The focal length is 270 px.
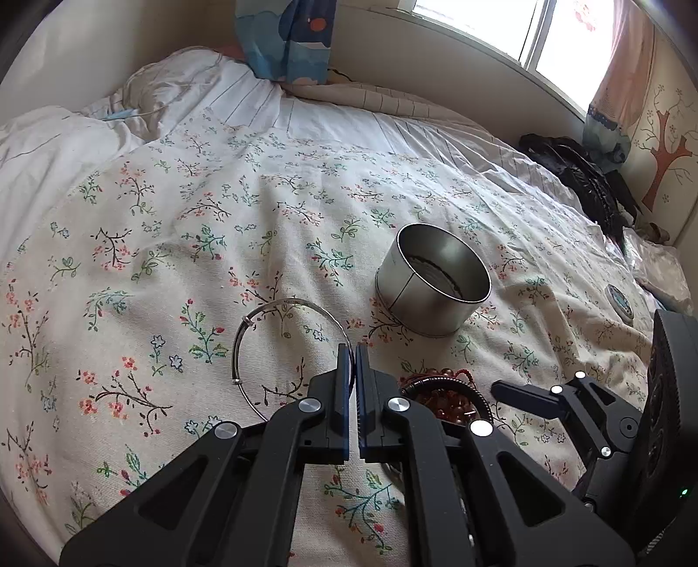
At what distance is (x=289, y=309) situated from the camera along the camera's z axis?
196 millimetres

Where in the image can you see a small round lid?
(618, 301)

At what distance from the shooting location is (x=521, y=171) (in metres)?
0.684

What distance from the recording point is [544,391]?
0.137 meters

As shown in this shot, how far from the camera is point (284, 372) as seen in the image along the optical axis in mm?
173

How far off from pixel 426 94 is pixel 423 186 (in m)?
0.754

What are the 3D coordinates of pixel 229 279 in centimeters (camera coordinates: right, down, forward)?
(-9.6, -0.4, 20.7)

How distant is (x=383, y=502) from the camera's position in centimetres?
10.5

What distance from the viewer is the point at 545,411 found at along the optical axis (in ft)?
0.412

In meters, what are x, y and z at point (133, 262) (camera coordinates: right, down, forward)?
(-0.188, -0.019, 0.182)

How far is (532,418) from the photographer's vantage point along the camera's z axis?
173 millimetres

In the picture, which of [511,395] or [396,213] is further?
[396,213]

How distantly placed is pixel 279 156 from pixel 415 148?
356 millimetres

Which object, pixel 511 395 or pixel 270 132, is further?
pixel 270 132

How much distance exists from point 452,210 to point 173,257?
35.4cm

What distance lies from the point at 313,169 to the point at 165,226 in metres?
0.235

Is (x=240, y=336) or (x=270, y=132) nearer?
(x=240, y=336)

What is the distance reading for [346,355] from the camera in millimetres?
113

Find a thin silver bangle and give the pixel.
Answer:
(244, 345)

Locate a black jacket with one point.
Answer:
(580, 188)
